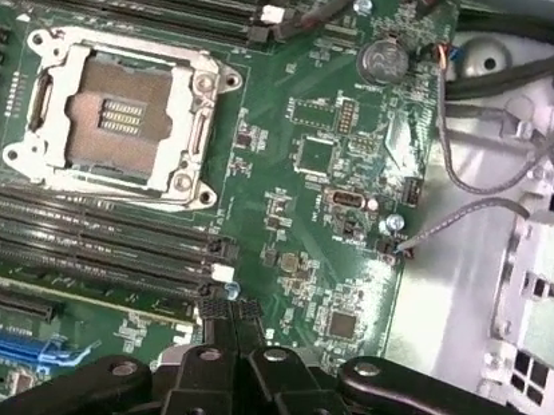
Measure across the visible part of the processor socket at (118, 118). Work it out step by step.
Physical span ≈ 8.4 cm
Endpoints: (30, 101), (208, 136)
Span in the image = √((208 − 30)² + (136 − 101)²) = 181 px
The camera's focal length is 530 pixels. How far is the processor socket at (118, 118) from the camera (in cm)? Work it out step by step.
Depth = focal length × physical span ÷ span in the image = 530 × 8.4 ÷ 181 = 24.6 cm
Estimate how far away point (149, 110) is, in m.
0.246
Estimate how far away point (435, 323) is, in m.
0.255
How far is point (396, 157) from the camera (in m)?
0.244
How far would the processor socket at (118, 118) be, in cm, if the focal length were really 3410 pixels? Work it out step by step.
Depth = focal length × physical span ÷ span in the image = 3410 × 8.4 ÷ 181 = 158.3 cm
